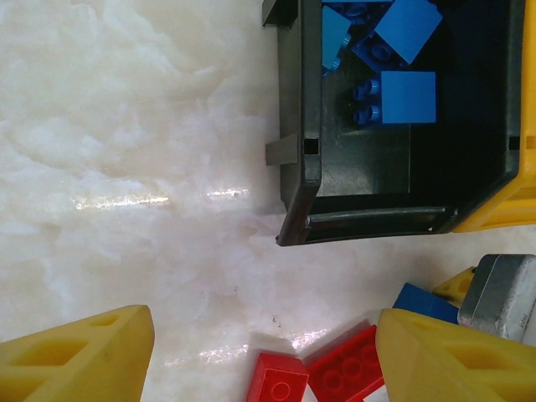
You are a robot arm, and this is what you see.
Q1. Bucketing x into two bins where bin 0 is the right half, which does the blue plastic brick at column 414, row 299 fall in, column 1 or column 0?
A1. column 0

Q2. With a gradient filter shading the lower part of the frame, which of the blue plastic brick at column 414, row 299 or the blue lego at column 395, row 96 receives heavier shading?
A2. the blue plastic brick

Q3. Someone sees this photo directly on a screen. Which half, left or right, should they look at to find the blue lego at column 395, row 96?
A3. right

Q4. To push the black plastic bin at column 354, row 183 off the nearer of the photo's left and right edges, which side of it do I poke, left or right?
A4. left

